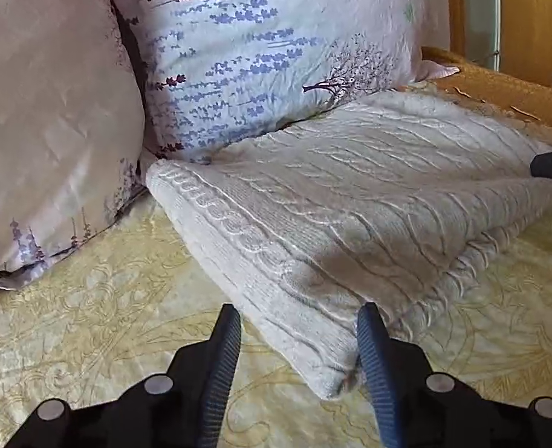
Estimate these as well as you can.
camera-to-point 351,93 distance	41 centimeters
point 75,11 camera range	23 centimeters
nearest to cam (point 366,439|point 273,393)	Point 366,439
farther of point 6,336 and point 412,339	Point 6,336
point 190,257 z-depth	25 centimeters
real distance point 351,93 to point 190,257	27 centimeters
